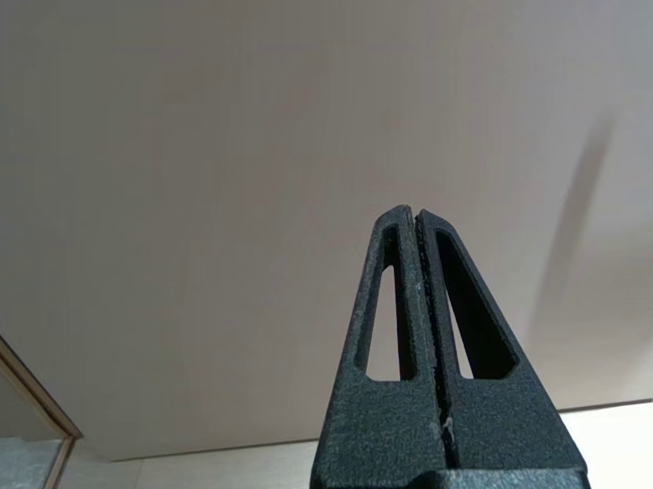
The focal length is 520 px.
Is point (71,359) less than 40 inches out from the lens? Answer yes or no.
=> Yes
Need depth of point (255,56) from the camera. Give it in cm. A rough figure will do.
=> ~45 centimeters
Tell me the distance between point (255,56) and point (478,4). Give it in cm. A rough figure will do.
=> ~20 centimeters
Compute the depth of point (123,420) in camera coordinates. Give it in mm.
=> ~802 millimeters
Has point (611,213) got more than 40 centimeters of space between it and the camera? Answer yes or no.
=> Yes
